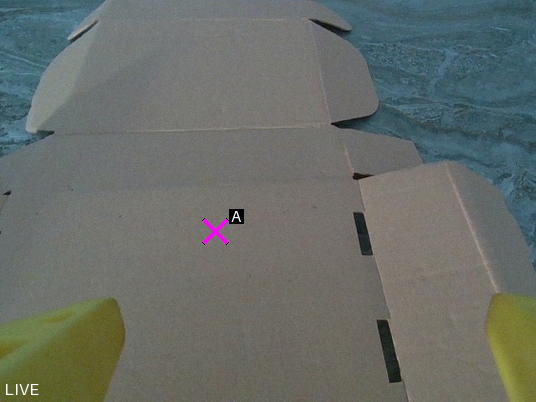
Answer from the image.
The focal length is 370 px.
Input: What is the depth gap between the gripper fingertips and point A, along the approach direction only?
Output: 2 inches forward.
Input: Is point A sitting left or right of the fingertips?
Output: Left, as far as I can tell.
